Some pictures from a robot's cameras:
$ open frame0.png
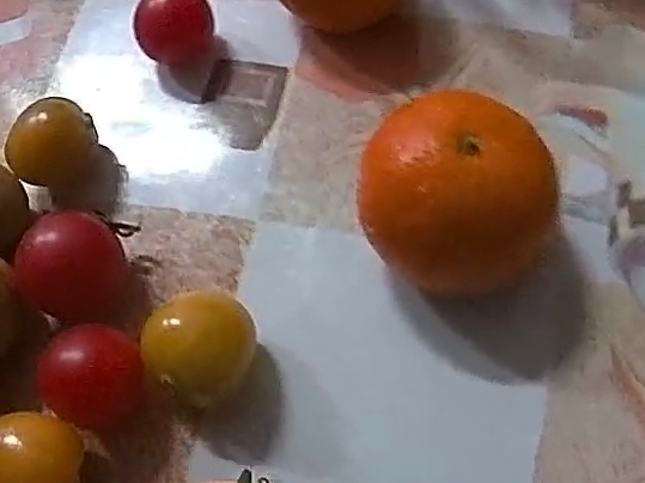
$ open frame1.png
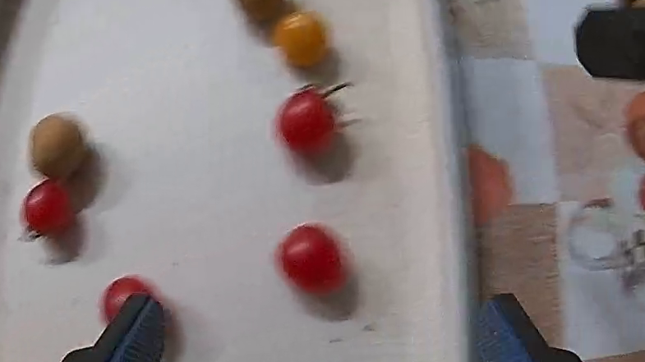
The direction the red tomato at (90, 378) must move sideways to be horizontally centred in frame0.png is right.
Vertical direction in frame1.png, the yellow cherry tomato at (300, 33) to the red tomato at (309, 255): down.
